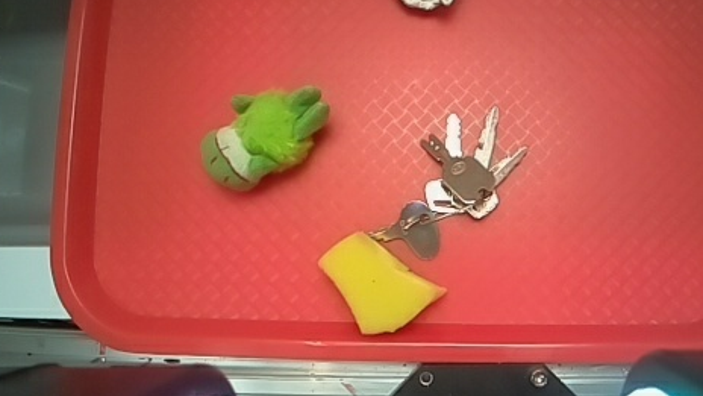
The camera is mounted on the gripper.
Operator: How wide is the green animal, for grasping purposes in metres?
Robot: 0.045
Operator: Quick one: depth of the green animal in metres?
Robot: 0.263
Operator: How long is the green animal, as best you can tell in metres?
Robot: 0.071
